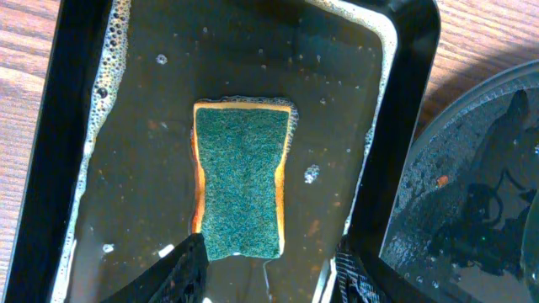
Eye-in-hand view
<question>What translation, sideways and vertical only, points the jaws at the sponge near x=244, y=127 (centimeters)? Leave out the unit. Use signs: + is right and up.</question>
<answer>(-1.4, +1.9)</answer>
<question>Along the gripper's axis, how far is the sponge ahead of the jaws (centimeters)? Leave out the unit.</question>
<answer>6.8</answer>
